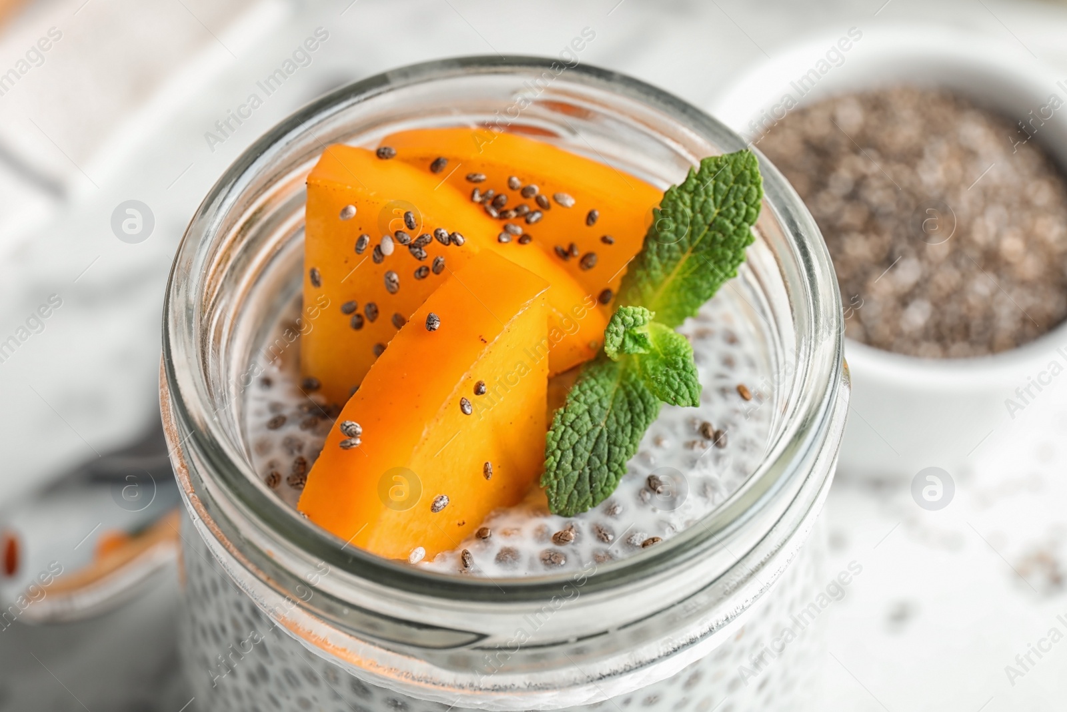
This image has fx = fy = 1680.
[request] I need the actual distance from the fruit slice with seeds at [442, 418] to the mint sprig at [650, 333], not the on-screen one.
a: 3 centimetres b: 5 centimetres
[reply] a
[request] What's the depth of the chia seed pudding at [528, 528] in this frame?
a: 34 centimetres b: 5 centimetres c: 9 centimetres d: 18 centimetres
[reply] d
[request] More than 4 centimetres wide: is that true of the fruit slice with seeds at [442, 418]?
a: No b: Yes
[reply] a
